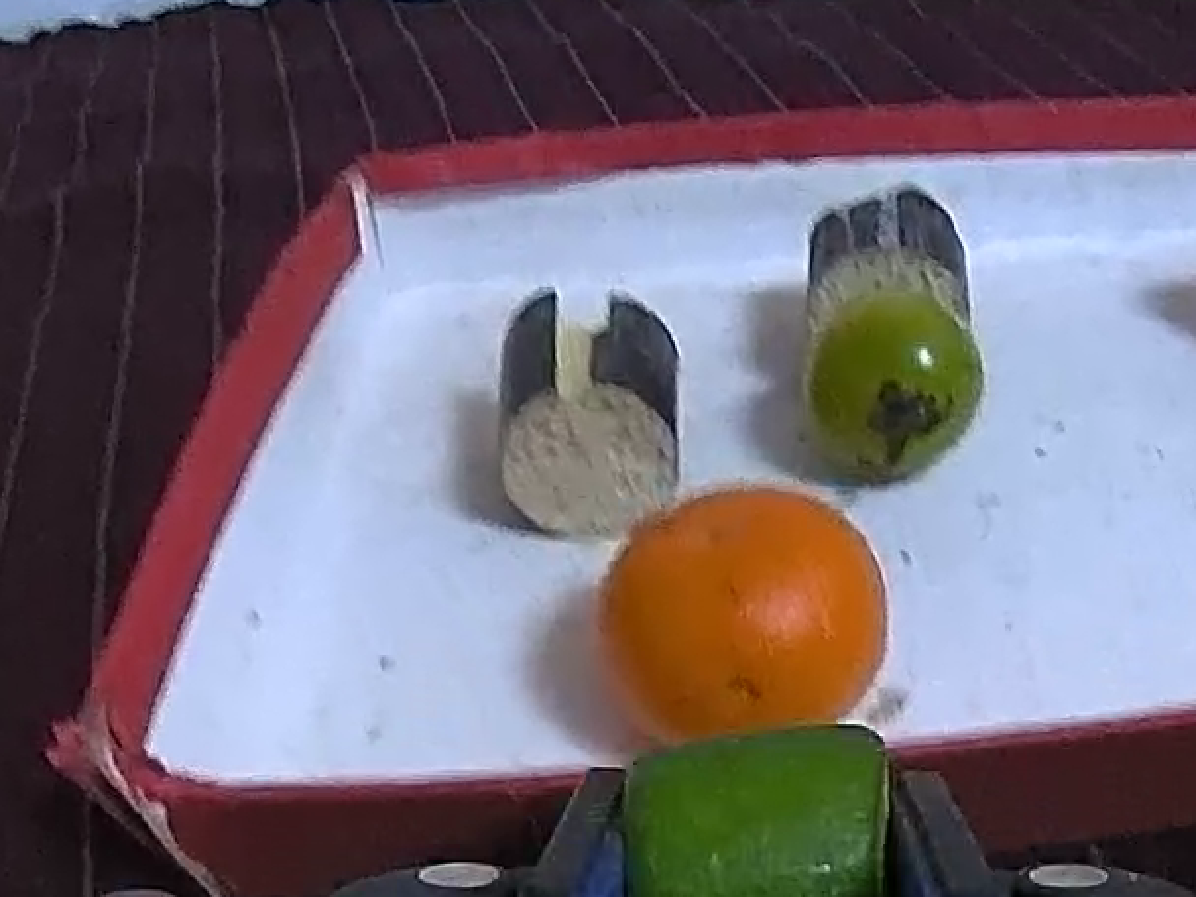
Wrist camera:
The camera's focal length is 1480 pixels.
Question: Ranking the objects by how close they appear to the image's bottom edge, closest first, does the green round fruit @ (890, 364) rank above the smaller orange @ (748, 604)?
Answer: no

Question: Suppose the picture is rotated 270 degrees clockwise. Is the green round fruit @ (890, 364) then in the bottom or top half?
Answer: top

